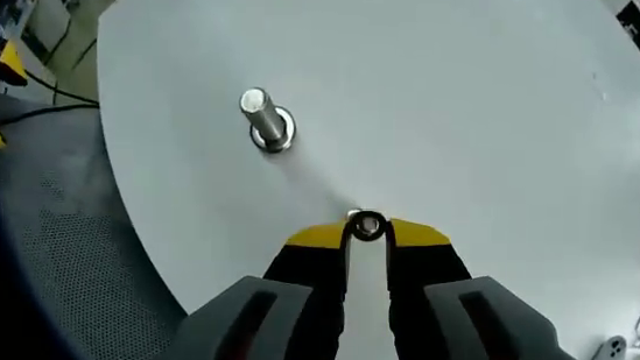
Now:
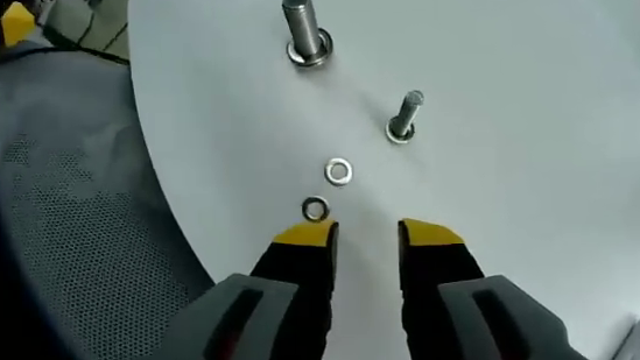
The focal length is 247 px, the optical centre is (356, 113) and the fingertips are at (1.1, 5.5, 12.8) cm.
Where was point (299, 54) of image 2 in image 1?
[262, 138]
